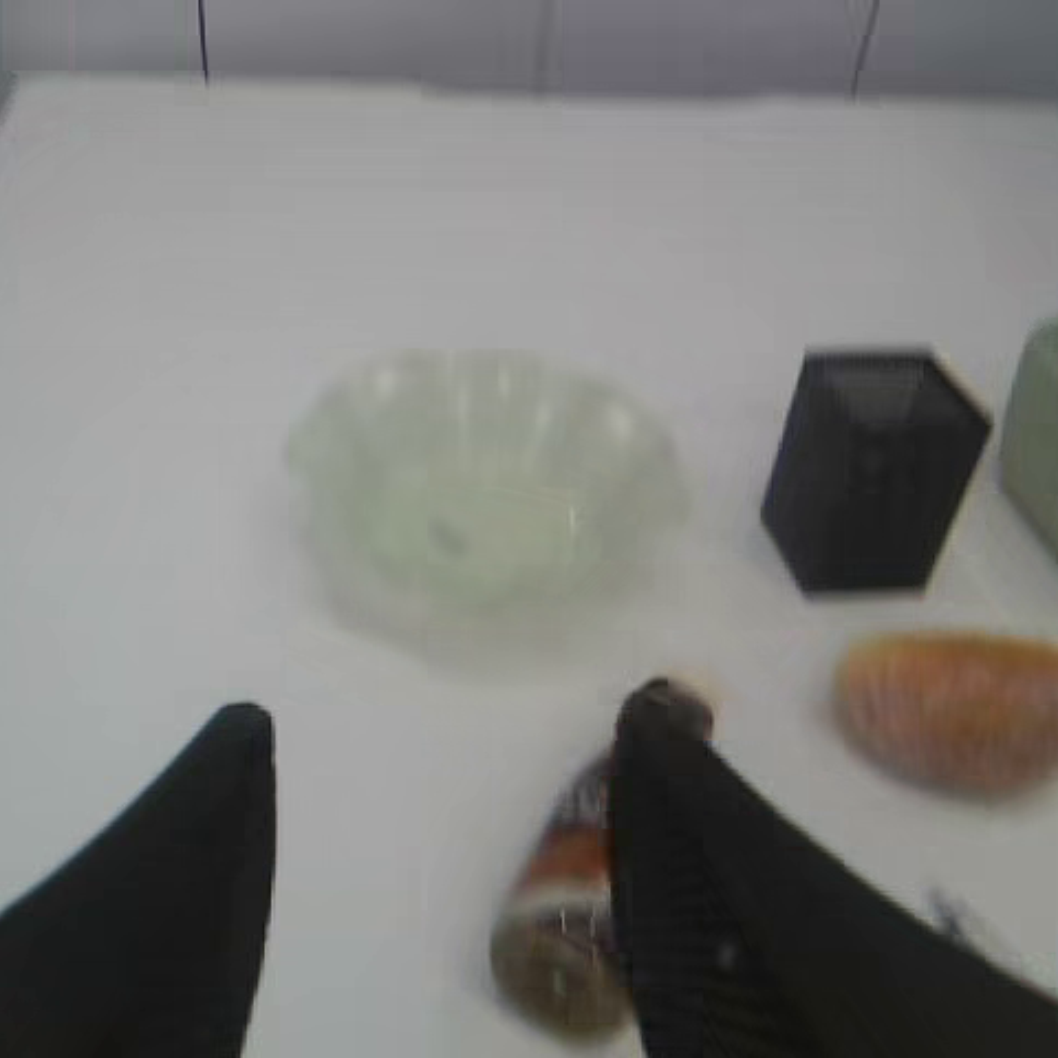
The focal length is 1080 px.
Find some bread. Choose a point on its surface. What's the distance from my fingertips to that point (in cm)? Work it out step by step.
Where the fingertips would meet: pixel (442, 778), depth: about 12.0 cm
Bread: pixel (977, 715), depth: about 47.8 cm
Forward = object depth - fingertip depth = 47.8 - 12.0 = 35.8 cm
Right of the fingertips: about 24.0 cm
Down from the fingertips: about 6.6 cm
Straight-line distance = sqrt(forward^2 + right^2 + down^2) = sqrt(35.8^2 + 24.0^2 + 6.6^2) = 43.6 cm
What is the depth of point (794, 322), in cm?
84.3
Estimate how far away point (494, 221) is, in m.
0.96
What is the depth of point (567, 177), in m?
1.04
